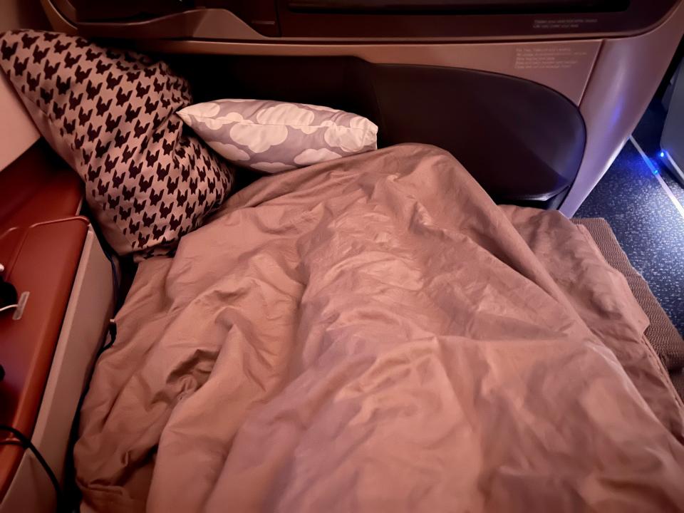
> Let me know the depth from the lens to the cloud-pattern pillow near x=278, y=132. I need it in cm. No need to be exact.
approx. 105 cm
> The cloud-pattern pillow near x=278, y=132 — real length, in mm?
approx. 350 mm
